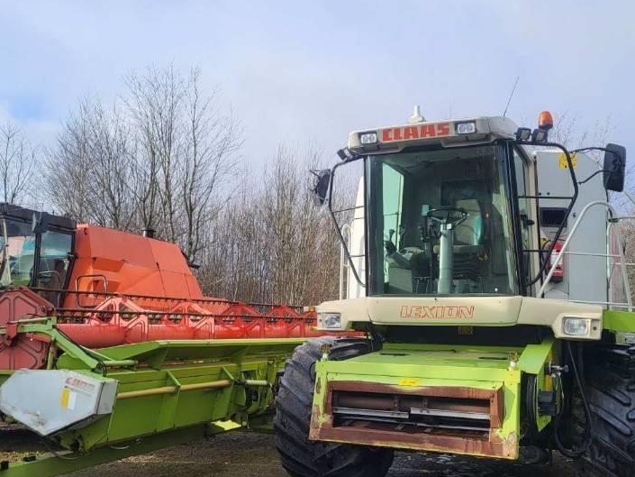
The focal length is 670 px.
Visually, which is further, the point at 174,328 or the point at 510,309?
the point at 174,328

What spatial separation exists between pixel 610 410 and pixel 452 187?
1.93 meters

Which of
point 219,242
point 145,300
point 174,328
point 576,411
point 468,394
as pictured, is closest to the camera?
point 468,394

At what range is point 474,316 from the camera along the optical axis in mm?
4560

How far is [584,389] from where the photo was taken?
469 centimetres

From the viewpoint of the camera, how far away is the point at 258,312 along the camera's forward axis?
8035mm

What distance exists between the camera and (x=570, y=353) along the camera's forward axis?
4.76 meters

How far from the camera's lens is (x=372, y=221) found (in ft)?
17.2

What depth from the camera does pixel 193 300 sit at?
7.52 metres

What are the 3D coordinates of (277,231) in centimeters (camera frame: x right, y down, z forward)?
(-127, -22, 2174)

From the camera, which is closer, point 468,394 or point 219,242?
point 468,394

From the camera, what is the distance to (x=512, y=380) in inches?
157

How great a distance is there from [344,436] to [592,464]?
1651 millimetres

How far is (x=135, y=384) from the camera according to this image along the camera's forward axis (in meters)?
5.01

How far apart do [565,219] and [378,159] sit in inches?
57.2

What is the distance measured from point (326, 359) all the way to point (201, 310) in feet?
9.25

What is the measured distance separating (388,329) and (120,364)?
6.83 feet

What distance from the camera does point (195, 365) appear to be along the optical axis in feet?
19.6

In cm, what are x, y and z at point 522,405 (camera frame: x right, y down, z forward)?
(128, 104, 410)

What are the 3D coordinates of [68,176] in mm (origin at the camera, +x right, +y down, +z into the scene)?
(-7642, -1889, 20897)

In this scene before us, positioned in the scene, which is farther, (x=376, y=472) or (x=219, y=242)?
(x=219, y=242)

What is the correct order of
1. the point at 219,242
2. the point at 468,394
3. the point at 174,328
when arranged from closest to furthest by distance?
1. the point at 468,394
2. the point at 174,328
3. the point at 219,242

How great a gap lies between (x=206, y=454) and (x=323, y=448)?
212 centimetres
